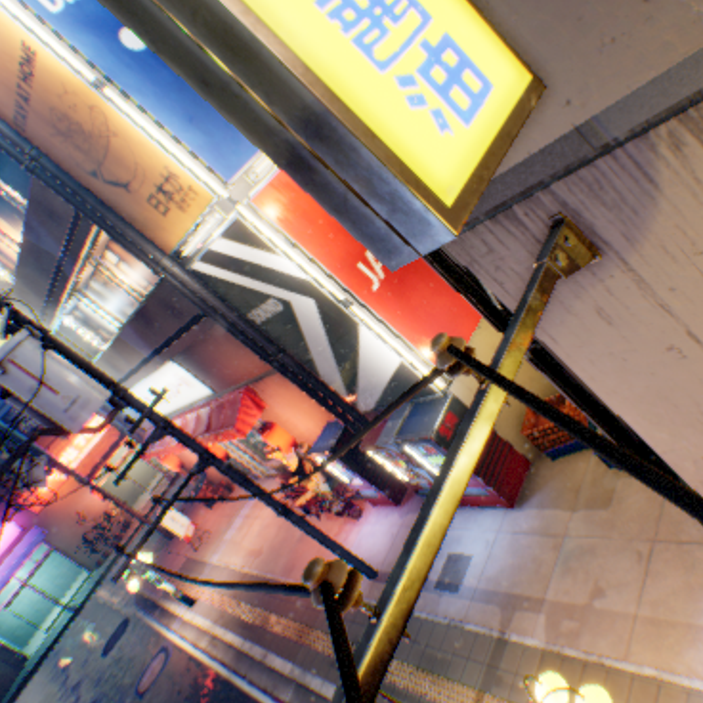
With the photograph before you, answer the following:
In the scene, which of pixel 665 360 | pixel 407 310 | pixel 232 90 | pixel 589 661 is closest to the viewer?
pixel 232 90

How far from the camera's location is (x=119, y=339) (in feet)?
56.5

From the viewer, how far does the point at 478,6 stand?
2.13 m

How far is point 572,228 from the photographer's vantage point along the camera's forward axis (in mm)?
2692

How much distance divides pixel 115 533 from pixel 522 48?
3611 cm

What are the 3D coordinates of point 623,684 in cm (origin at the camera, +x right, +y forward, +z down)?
(313, 704, 376)

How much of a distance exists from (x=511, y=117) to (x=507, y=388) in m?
1.03

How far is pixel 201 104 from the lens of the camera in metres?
8.95

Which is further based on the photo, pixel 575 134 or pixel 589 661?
pixel 589 661

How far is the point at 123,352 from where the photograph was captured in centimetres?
1805

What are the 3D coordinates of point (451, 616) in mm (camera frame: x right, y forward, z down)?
(1658, 10065, 4173)

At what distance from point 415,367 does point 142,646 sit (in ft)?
53.8

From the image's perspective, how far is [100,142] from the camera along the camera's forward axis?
924 centimetres

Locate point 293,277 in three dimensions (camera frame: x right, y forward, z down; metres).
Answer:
(-0.86, 9.53, -1.18)

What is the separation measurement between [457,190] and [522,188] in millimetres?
946

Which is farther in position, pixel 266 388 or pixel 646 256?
pixel 266 388

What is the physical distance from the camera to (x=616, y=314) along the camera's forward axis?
9.94 ft

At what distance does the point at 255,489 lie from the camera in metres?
11.7

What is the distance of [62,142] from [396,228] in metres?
9.59

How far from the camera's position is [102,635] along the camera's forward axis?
25669 millimetres

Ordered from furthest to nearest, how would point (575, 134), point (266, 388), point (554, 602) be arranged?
point (266, 388) > point (554, 602) > point (575, 134)

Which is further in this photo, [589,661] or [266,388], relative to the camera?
[266,388]

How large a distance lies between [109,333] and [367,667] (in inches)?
817
